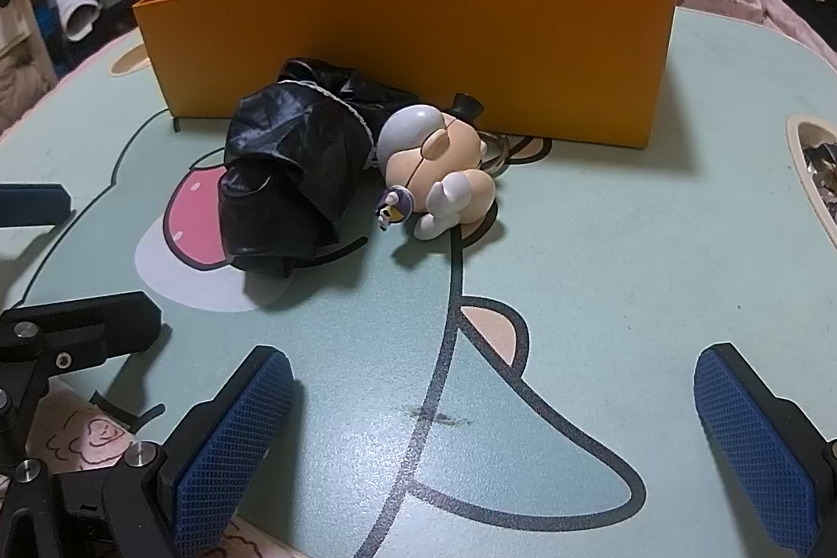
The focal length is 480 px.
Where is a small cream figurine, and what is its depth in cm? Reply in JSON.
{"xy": [426, 149], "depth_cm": 15.9}
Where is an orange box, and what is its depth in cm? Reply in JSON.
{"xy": [547, 19], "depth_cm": 16.6}
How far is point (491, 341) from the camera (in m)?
0.138
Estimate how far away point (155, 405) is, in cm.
11.5
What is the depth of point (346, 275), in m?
0.158
